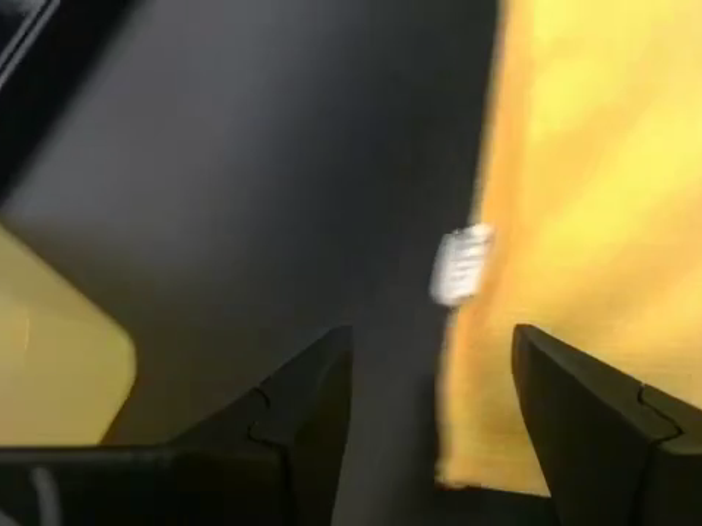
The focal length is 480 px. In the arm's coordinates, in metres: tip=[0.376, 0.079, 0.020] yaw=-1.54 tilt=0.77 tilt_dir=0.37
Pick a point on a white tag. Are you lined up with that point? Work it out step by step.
White tag: at (467, 243)
Where the gripper would land if it went straight down: (453, 364)
Offset right in the image: about 0.006 m
Offset up in the image: about 0.034 m
Image right, in the arm's axes = (cos(yaw), sin(yaw)) = (cos(-1.54), sin(-1.54)) = (0.031, -1.000)
Image up, in the arm's axes = (-sin(yaw), cos(yaw)) = (1.000, 0.031)
Move = offset right * image right + offset up * image up = 0.006 * (0.031, -1.000) + 0.034 * (1.000, 0.031) = (0.034, -0.005) m
New position = tip + move = (0.376, 0.079) + (0.034, -0.005) = (0.410, 0.074) m
Distance to move = sqrt(0.034^2 + (-0.005)^2) = 0.034 m
Lined up (within 0.02 m)? 0.034 >= 0.02, so no
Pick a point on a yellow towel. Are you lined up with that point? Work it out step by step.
Yellow towel: at (669, 206)
Where the gripper would land if it went straight down: (453, 364)
Offset right in the image: about 0.058 m
Offset up in the image: about 0.035 m
Image right, in the arm's axes = (cos(yaw), sin(yaw)) = (cos(-1.54), sin(-1.54)) = (0.031, -1.000)
Image up, in the arm's axes = (-sin(yaw), cos(yaw)) = (1.000, 0.031)
Move = offset right * image right + offset up * image up = 0.058 * (0.031, -1.000) + 0.035 * (1.000, 0.031) = (0.037, -0.057) m
New position = tip + move = (0.376, 0.079) + (0.037, -0.057) = (0.413, 0.022) m
Distance to move = sqrt(0.037^2 + (-0.057)^2) = 0.068 m
Lined up (within 0.02 m)? 0.068 >= 0.02, so no
